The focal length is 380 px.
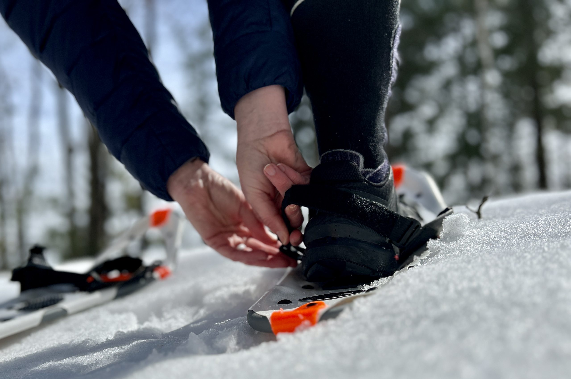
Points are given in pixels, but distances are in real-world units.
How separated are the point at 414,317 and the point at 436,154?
35.2ft

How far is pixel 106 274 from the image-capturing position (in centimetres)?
189

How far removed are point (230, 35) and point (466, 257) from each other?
0.77 m

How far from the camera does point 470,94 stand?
1056 cm

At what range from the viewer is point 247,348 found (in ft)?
2.31

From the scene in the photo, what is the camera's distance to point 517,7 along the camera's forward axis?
34.9ft

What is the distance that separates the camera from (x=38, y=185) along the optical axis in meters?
14.5

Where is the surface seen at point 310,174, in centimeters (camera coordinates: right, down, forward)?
(6, -4, 96)

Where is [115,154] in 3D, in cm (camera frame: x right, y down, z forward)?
(-55, -11, 124)

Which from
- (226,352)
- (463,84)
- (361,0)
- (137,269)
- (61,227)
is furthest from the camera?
(61,227)

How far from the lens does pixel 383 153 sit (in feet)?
3.33

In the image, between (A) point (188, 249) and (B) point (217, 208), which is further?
(A) point (188, 249)

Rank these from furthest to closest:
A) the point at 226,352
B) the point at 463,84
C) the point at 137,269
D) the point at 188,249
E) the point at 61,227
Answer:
the point at 61,227 → the point at 463,84 → the point at 188,249 → the point at 137,269 → the point at 226,352

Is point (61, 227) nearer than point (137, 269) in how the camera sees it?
No

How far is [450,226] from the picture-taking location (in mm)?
1000

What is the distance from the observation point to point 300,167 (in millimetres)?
1050

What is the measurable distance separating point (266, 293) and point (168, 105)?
71 cm

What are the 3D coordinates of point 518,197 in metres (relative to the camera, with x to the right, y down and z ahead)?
(1.16, 0.04, 1.92)

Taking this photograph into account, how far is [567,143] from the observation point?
492 inches

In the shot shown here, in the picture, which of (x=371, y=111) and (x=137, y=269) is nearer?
(x=371, y=111)

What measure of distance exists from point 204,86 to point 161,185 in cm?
986

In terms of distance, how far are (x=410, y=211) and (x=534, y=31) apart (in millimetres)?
11966

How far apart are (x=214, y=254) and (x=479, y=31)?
26.9 ft
